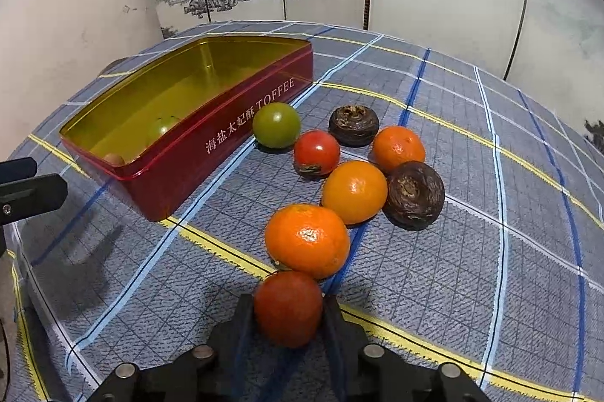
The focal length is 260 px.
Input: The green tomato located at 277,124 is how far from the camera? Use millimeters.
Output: 170 mm
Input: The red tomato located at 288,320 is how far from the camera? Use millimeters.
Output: 98 mm
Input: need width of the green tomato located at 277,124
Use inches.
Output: 1.4 in
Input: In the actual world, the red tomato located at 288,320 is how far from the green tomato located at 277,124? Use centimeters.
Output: 13.2 cm
